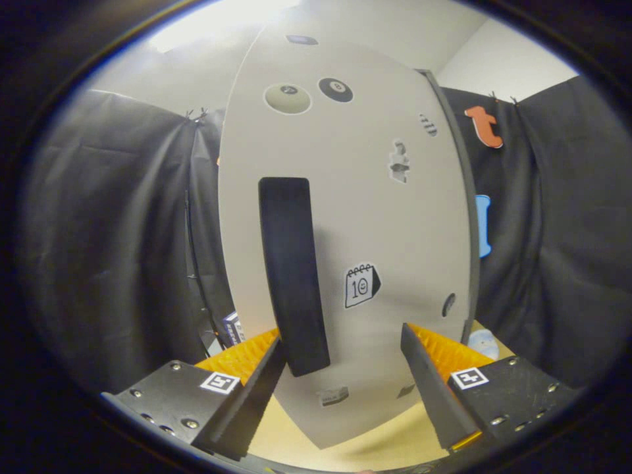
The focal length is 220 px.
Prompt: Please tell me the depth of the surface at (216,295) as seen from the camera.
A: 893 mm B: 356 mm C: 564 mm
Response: A

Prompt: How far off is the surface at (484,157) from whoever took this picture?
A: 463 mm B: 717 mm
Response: B

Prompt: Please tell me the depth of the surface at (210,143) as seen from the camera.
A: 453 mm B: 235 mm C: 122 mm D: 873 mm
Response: D

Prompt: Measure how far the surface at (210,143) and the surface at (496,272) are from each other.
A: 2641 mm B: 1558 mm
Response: B

